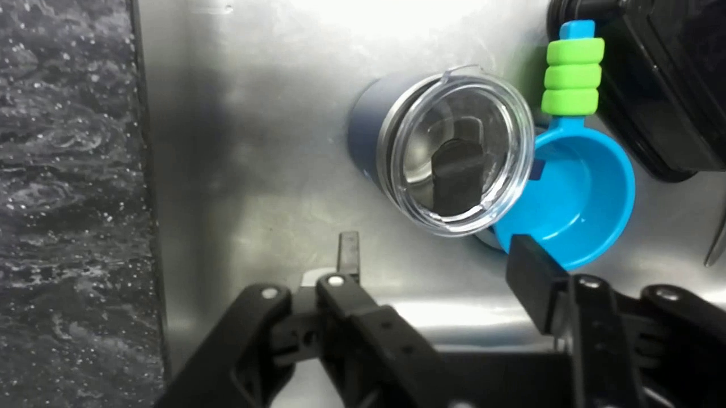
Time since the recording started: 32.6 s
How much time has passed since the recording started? 32.6 seconds have passed since the recording started.
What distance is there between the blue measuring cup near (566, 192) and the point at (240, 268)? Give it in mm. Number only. 286
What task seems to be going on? Handling kitchen items in a sink
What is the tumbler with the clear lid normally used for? Holding drinks
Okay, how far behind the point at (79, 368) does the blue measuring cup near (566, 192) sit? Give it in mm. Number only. 176
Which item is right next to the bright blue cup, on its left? The tumbler with a clear lid
